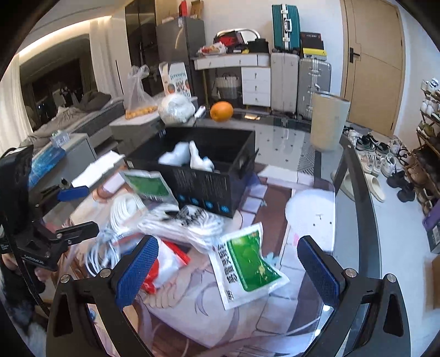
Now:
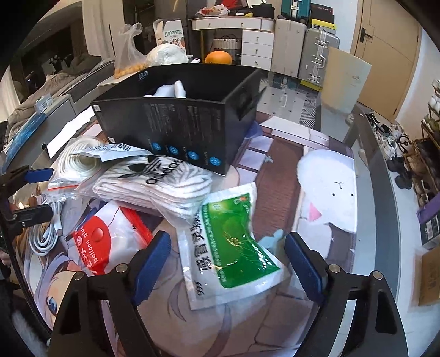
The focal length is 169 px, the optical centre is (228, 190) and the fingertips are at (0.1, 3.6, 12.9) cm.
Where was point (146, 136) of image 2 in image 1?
[174, 190]
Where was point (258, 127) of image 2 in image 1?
[256, 177]
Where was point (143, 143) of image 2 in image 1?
[171, 194]
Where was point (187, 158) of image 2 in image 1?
[205, 207]
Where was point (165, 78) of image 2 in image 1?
[180, 136]
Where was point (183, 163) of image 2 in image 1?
[204, 211]
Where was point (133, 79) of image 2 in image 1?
[155, 139]
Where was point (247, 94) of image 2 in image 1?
[246, 156]
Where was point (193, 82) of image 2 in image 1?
[204, 141]
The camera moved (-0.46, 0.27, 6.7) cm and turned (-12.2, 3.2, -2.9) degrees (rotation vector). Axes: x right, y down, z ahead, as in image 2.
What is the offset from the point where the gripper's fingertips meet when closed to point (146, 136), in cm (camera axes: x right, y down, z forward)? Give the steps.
Match in image 1: (174, 190)
Lens distortion: too large to triangulate
Depth ≈ 14.5 cm
Right of the camera ≈ -8.0 cm
Down from the camera ≈ -5.3 cm
Offset = (right, down, depth) - fingertips = (-8.0, -5.3, 14.5) - (0.1, 3.6, 12.9) = (-8.1, -8.9, 1.6) cm
Would closing now pinch that exact spot? no
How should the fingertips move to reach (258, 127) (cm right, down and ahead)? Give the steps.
Match in image 1: (256, 177)
Lens distortion: too large to triangulate
Depth ≈ 20.5 cm
Right of the camera ≈ 3.9 cm
Down from the camera ≈ -8.2 cm
Offset = (right, down, depth) - fingertips = (3.9, -8.2, 20.5) - (0.1, 3.6, 12.9) = (3.8, -11.8, 7.6) cm
Would closing now pinch that exact spot? no
